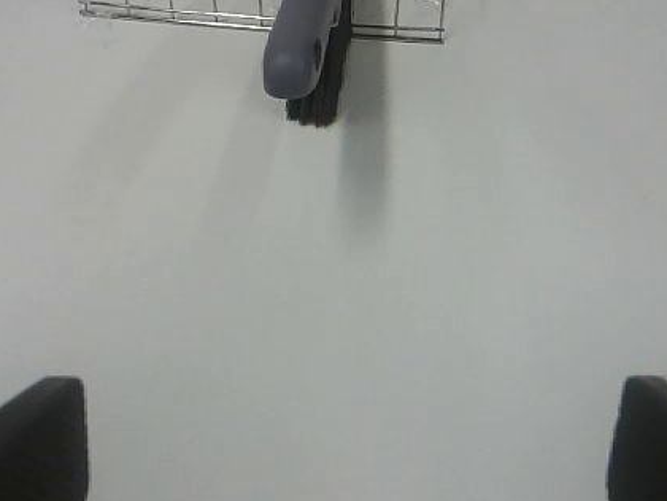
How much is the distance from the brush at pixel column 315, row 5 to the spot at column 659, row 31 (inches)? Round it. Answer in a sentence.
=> distance from the brush at pixel column 315, row 5 to the spot at column 659, row 31 is roughly 14 inches
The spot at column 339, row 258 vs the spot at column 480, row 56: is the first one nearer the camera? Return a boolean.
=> True
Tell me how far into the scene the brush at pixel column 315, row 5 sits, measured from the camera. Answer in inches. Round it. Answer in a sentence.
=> The camera sees the brush at pixel column 315, row 5 at a depth of 17 inches.
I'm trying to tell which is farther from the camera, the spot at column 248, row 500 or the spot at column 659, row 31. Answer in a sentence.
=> Ranking the spot at column 248, row 500 and the spot at column 659, row 31 by depth, the farther comes out as the spot at column 659, row 31.
